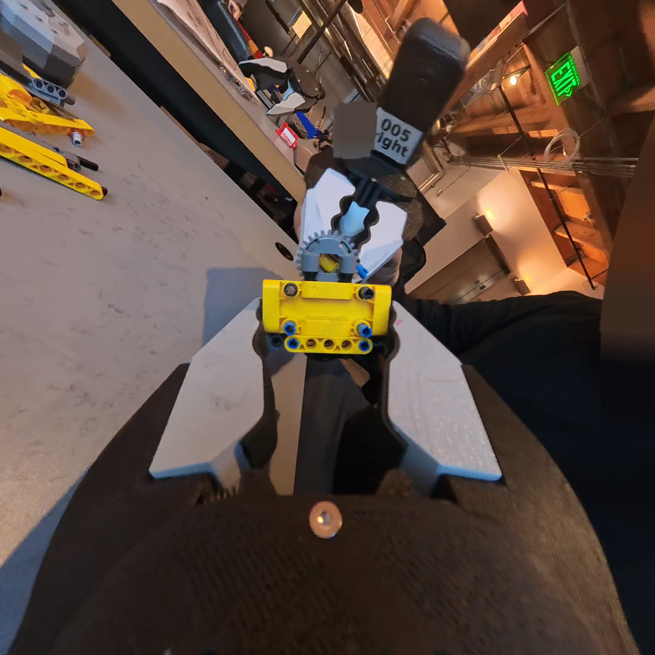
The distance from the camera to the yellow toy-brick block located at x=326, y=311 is 4.9 inches.
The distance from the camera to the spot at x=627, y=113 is 113.3 inches.
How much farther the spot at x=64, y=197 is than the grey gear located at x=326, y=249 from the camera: 1.5 inches.
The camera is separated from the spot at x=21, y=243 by 5.2 inches.
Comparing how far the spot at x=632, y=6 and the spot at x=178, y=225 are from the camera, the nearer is the spot at x=178, y=225.
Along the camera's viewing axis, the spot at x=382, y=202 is 7.8 inches out.
